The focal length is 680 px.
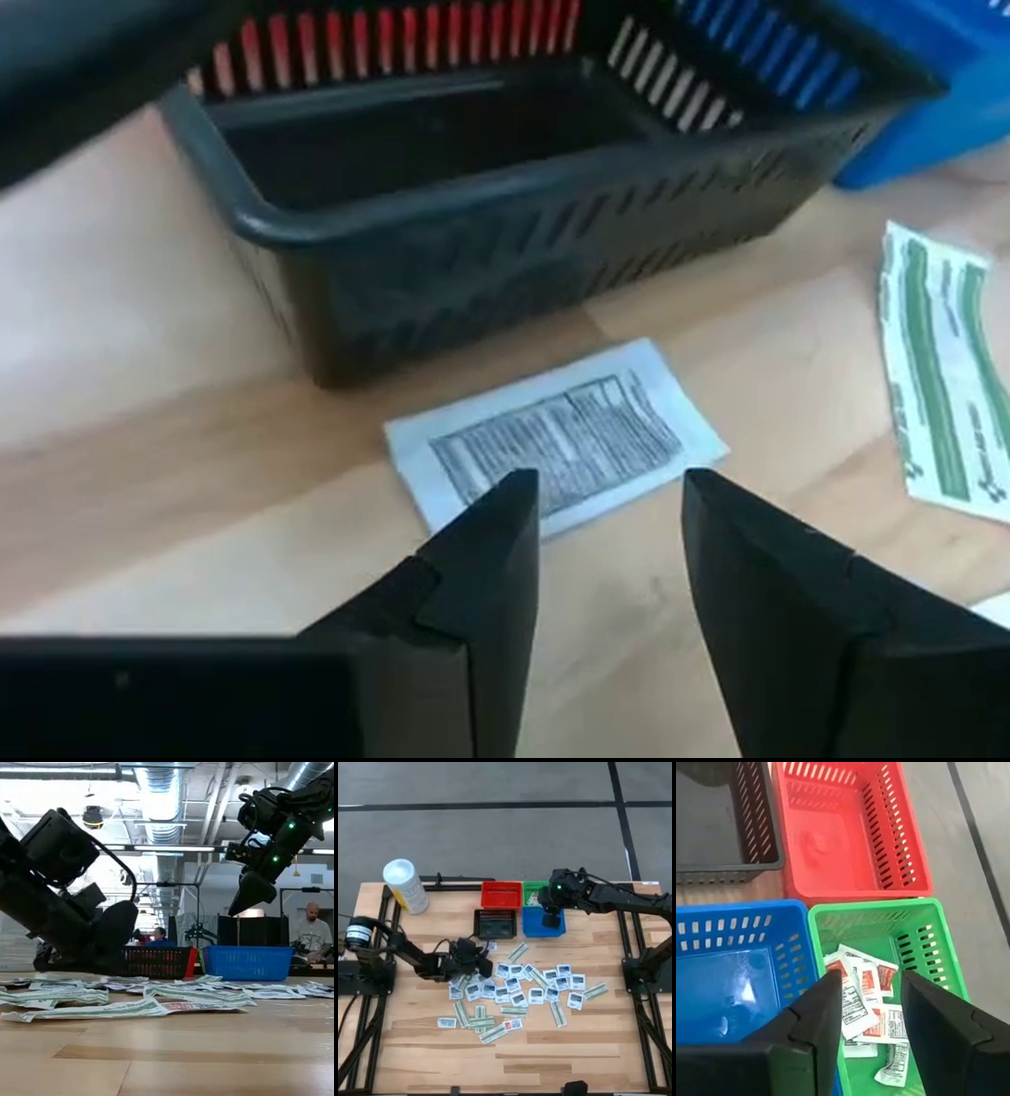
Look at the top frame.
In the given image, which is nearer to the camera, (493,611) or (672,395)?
(493,611)

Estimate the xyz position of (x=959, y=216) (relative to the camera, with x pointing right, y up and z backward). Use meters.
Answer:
(0.154, 0.055, -0.219)

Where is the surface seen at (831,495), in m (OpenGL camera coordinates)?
(0.067, -0.024, -0.135)

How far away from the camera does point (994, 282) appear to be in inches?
7.79

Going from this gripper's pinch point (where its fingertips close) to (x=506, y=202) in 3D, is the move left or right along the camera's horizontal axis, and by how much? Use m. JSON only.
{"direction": "left", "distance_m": 0.018}

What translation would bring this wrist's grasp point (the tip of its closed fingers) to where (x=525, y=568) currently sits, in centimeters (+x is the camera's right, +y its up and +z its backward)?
(-1.5, -0.4, 2.2)

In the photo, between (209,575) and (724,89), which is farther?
(724,89)

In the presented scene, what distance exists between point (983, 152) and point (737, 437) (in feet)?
0.674

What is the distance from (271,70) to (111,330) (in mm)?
78

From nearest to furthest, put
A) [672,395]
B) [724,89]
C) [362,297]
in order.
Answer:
[362,297], [672,395], [724,89]

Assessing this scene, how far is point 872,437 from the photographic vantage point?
148 millimetres

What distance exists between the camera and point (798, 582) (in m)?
0.066

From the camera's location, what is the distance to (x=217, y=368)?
4.96 inches

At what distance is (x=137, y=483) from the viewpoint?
110 millimetres

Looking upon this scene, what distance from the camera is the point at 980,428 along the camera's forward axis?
0.156 m

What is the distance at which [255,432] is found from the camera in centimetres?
11.9

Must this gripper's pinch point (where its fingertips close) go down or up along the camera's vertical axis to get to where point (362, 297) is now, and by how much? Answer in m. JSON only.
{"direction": "up", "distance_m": 0.032}

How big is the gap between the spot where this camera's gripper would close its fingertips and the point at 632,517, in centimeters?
1.7

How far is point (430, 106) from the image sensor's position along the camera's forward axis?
187 mm

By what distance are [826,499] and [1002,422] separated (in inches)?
2.53

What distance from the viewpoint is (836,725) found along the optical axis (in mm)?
59

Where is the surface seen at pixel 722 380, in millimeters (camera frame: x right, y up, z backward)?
(49, 0, -150)

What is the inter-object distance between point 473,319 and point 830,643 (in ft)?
0.267

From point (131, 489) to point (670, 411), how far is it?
98 mm

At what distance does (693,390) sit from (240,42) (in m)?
0.129

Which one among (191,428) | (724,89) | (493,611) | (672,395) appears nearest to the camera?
(493,611)
